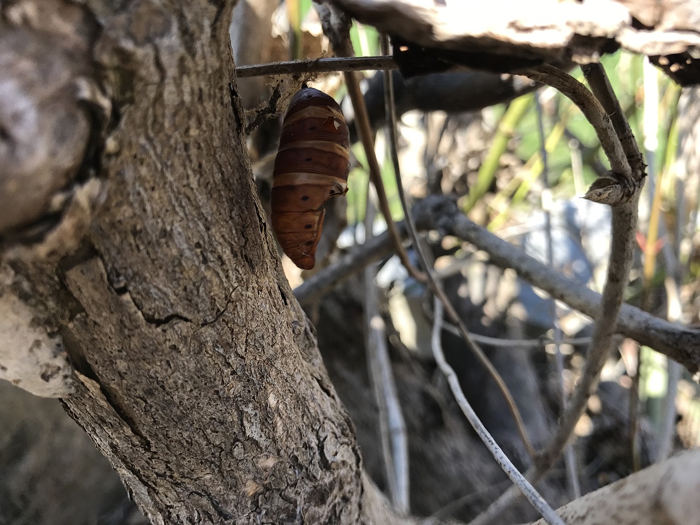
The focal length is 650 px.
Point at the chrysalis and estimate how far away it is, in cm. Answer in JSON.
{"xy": [308, 172], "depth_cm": 9.4}
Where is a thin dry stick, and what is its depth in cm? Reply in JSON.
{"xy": [427, 263], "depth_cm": 14.0}
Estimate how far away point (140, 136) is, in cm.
6.3
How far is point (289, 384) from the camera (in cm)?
8.4
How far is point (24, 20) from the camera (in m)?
0.06
